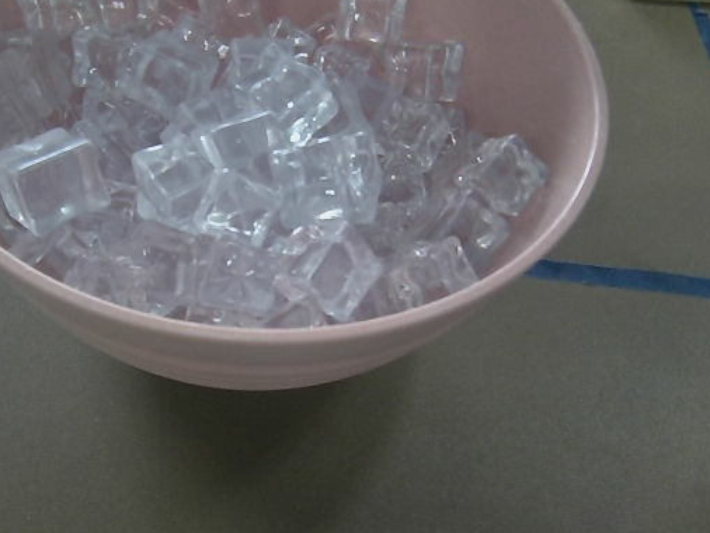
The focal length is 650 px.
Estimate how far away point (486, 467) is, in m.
0.229
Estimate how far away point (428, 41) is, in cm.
24.8
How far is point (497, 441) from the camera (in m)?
0.234
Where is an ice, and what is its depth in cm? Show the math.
Position in the image: (48, 176)
Edges: (3, 199), (97, 160)
Span in pixels = √((97 − 3)² + (199 − 160)²) = 102 px
True span ≈ 2.7 cm
Distance from the camera = focal length × true span ÷ span in pixels = 650 × 2.7 ÷ 102 = 17.2 cm
